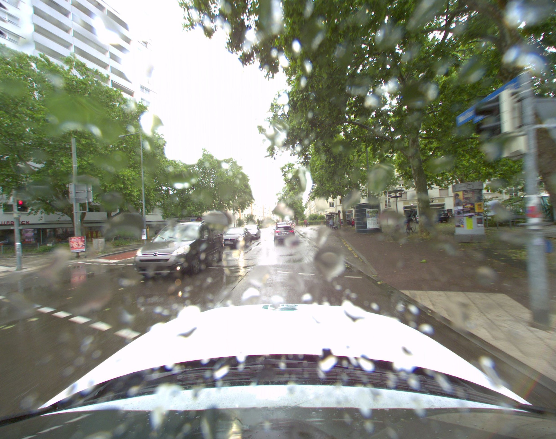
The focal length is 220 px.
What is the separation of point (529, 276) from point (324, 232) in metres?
24.7

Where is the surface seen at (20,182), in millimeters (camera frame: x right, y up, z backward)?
(-27279, 3840, -23050)

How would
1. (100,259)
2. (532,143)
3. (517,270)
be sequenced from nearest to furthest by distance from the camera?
(517,270)
(532,143)
(100,259)

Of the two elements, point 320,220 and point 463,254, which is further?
point 320,220

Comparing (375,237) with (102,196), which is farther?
(102,196)

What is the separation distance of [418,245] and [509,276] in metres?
5.75

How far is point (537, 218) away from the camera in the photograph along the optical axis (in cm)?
288

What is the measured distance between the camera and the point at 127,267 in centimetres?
616

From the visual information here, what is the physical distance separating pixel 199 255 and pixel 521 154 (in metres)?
7.49

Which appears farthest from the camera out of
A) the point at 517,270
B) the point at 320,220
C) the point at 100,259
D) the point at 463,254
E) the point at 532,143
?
the point at 320,220

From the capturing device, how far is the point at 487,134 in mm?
3202

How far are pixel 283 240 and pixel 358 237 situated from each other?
5.79 meters

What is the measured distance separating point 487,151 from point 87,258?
17.2 meters

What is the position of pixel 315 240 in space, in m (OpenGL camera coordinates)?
(3.04, -1.73, -17.68)

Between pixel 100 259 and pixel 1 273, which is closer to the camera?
pixel 1 273

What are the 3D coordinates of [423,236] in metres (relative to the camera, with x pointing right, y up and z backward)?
(8.88, -1.02, -13.38)

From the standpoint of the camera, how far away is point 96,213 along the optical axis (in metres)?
39.6

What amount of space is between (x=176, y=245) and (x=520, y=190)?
7351 millimetres

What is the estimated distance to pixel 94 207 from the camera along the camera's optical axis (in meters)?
34.4

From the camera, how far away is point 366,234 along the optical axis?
62.3 feet

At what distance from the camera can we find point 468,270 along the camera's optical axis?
18.9 feet

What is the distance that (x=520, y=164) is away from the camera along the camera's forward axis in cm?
300

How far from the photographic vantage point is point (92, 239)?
13883 millimetres
